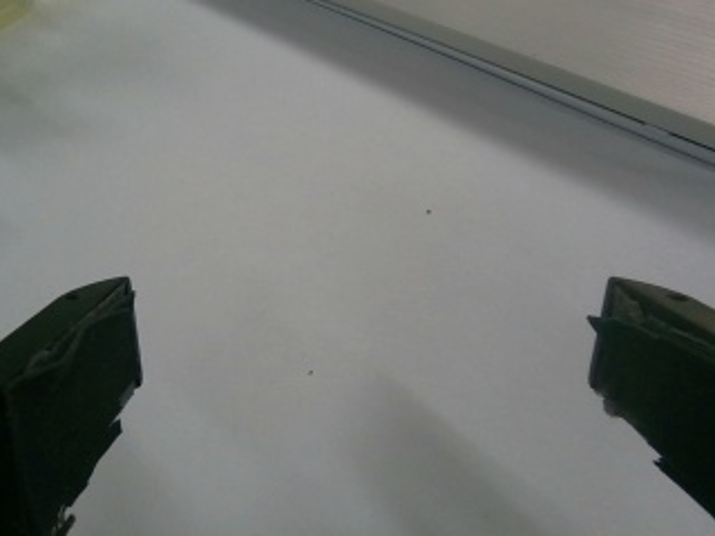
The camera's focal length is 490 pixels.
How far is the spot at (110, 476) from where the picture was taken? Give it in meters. Roughly 0.145 m from the viewpoint.
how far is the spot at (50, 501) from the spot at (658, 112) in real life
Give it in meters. Estimated: 0.241 m.
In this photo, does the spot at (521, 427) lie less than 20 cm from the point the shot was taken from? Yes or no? yes
